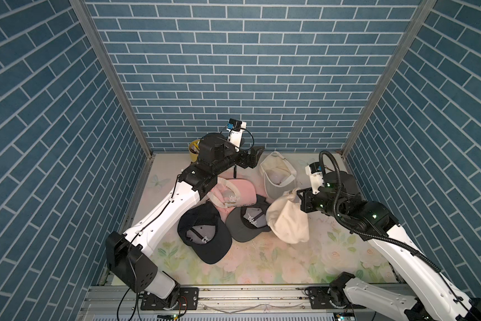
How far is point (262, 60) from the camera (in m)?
0.861
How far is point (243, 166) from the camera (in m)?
0.644
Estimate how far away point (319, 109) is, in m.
1.052
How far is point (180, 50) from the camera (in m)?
0.834
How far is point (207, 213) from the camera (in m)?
0.919
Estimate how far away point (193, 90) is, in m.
0.960
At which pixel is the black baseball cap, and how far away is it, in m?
(220, 238), 0.879 m
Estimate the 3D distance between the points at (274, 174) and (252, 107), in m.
0.373
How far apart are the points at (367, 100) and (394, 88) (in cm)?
13.7
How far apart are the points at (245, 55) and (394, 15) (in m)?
0.559
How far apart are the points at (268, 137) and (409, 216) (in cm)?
73.0
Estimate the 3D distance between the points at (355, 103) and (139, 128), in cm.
112.3
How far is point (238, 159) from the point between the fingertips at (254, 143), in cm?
10.7
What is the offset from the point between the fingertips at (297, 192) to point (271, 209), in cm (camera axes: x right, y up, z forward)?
-8.1, -7.2, 7.1
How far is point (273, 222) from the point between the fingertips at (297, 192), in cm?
13.3
